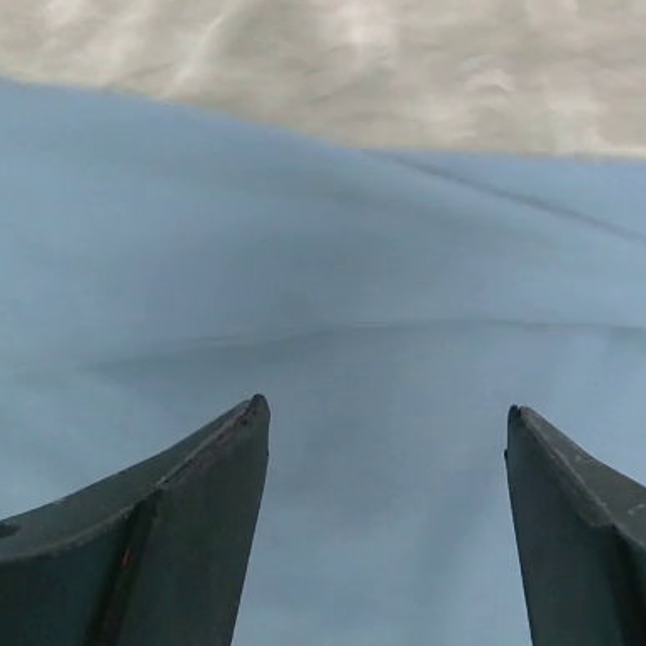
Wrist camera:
[request] Q: lateral offset of the cloth near (x=107, y=267) from the end effector's fingertips.
[reply] 11.5 cm to the left
[request] What's the depth to the cloth near (x=107, y=267)?
[reply] 25.5 cm
